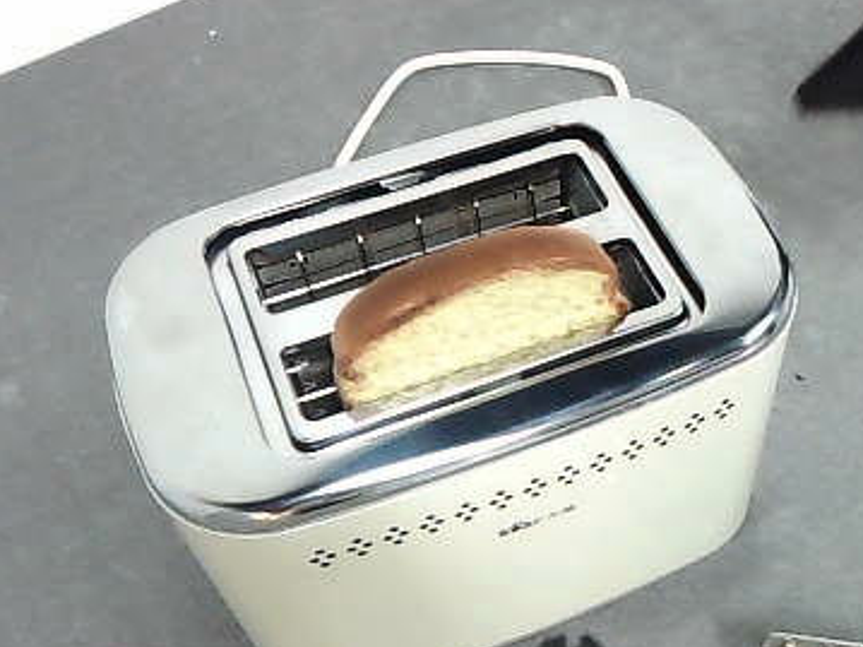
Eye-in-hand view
The width of the toaster is 9.7 inches.
The breadth of the bread is about 1.7 inches.
Seen from the camera, the toaster lies at a depth of 15.1 inches.
Seen from the camera, the bread lies at a depth of 14.7 inches.
End to end, the bread spans about 4.0 inches.
